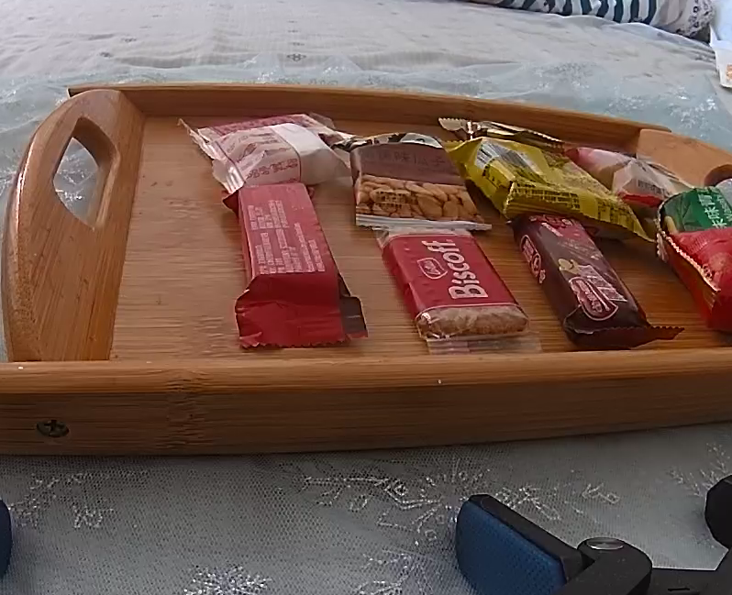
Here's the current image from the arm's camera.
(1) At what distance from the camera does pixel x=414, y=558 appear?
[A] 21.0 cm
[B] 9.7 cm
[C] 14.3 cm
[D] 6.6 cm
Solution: C
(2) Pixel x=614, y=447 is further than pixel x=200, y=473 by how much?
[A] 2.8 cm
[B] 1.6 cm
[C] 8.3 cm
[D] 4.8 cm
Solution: A
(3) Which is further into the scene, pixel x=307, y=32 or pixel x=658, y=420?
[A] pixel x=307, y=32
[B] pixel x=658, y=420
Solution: A
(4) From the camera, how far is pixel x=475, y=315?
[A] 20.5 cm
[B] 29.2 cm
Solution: A
